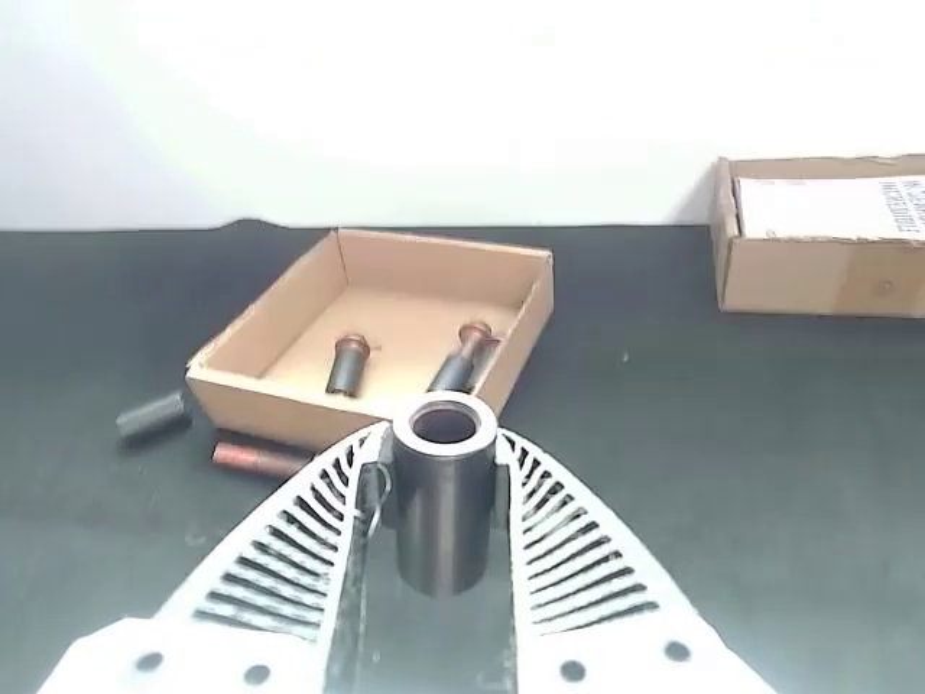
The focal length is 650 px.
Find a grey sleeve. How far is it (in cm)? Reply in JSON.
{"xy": [444, 493], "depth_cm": 12.2}
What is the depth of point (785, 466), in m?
0.306
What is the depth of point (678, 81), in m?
0.435
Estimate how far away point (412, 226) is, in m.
0.544
